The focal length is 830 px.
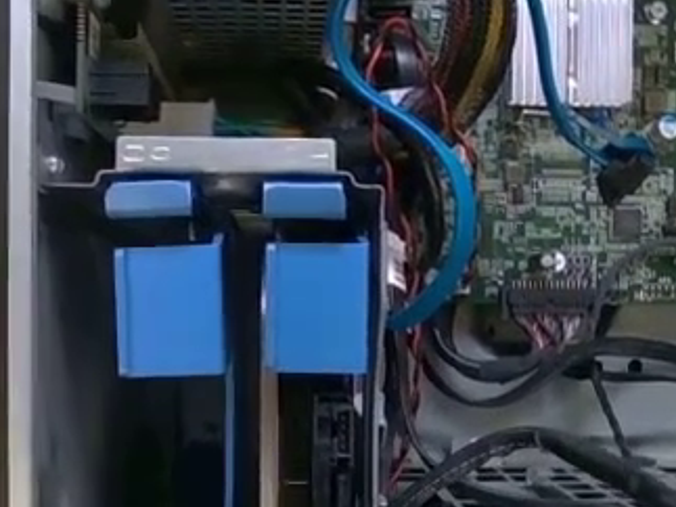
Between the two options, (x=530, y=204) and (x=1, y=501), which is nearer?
(x=1, y=501)

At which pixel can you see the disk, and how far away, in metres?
[317,309], 0.168 metres

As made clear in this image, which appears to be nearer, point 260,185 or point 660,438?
point 260,185

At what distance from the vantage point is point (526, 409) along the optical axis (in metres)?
0.32

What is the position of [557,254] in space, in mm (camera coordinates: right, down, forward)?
(81, 1, 314)

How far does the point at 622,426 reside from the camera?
32.5 cm

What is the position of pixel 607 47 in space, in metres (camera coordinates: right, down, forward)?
(0.097, -0.074, 0.311)

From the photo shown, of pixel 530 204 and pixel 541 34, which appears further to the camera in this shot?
pixel 530 204

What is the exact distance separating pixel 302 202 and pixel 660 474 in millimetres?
210

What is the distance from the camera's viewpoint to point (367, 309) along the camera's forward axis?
17.0 centimetres

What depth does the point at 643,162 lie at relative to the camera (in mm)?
313

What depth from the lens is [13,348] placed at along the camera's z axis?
15.3 centimetres

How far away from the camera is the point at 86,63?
0.18 meters

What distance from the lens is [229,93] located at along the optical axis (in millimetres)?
301

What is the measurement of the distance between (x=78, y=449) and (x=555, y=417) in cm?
19.5

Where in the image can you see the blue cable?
(423, 124)

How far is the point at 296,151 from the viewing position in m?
0.17

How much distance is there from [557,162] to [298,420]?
18.3cm

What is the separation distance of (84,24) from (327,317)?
0.09 metres
